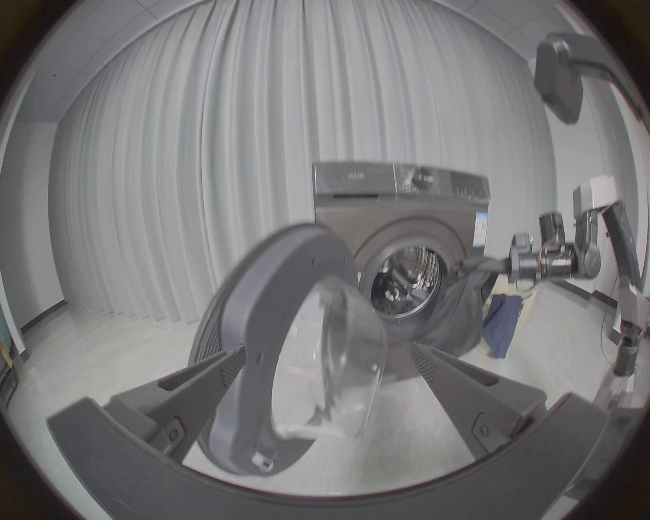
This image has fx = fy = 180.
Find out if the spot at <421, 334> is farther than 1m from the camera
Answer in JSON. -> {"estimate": false}
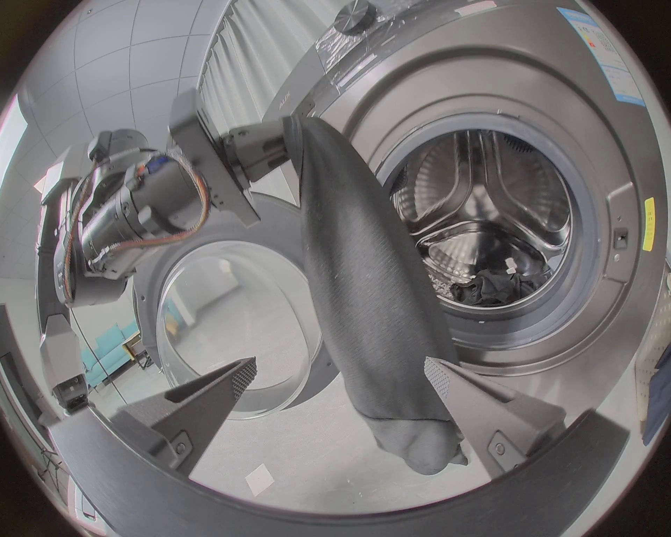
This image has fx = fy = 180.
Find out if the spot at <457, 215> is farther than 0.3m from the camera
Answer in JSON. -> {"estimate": true}
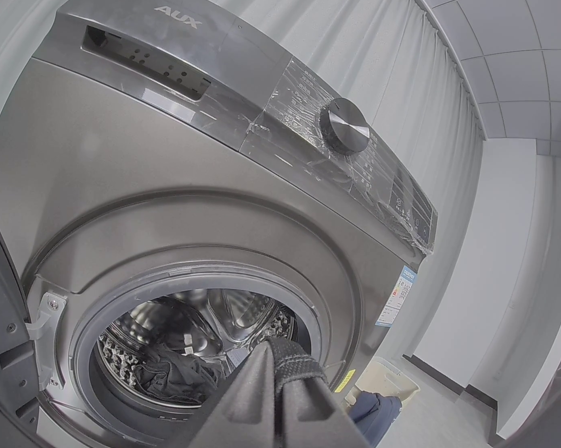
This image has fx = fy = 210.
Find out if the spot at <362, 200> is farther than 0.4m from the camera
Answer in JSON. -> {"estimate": false}
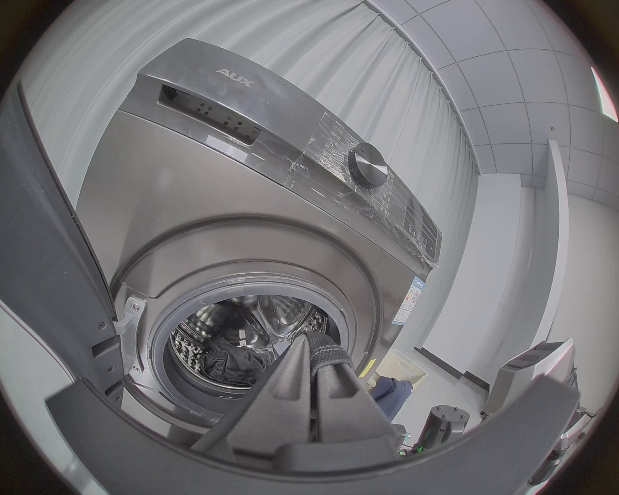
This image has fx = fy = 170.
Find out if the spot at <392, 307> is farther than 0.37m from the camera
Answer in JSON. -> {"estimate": false}
